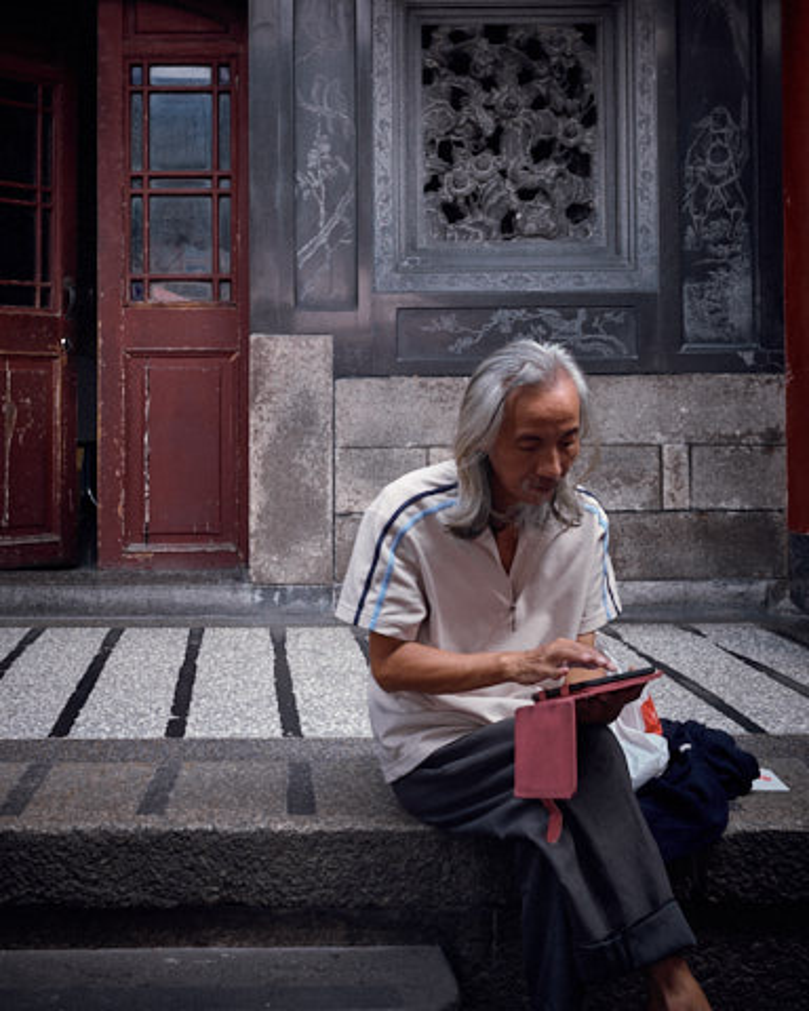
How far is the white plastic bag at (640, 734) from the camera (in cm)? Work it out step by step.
Opposite edges: (647, 688), (636, 791)
True size ≈ 22.6 cm
Size in pixels = √((647 − 636)² + (791 − 688)²) = 104 px
Focal length ≈ 1080 px
Distance from the camera = focal length × true size / size in pixels = 1080 × 22.6 / 104 = 234.7 cm
